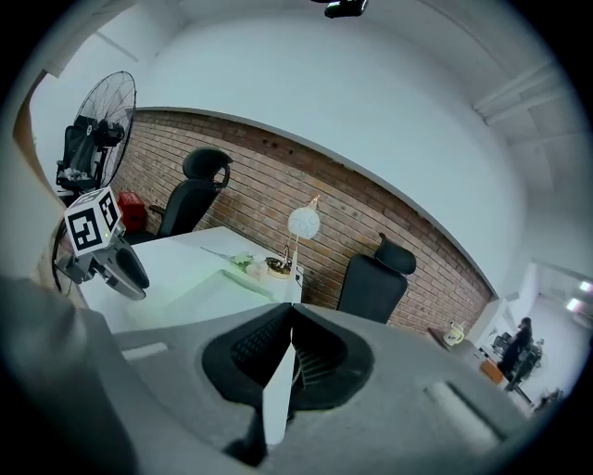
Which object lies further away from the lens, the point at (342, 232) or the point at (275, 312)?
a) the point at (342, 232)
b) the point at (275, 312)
a
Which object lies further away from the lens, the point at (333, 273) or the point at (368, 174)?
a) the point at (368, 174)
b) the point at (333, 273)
b
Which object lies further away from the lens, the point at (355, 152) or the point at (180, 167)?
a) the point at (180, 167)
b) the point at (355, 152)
a
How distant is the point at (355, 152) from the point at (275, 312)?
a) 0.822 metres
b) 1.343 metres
a
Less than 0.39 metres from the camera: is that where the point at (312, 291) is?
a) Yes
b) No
b
